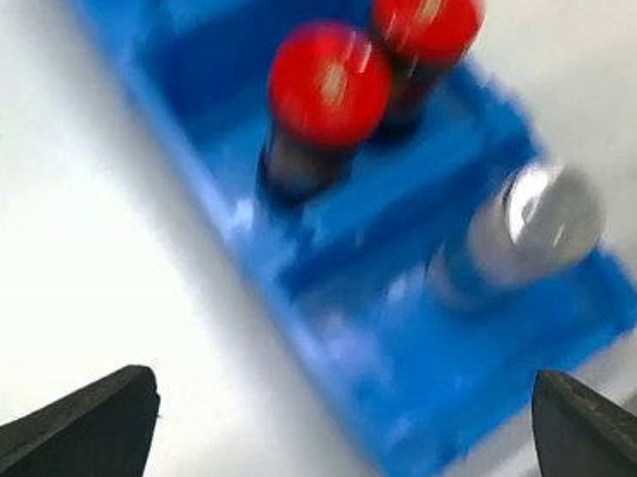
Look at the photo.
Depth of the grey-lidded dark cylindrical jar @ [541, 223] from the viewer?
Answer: It's 35.4cm away.
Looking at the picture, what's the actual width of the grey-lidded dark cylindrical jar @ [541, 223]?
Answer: It's about 5.3cm across.
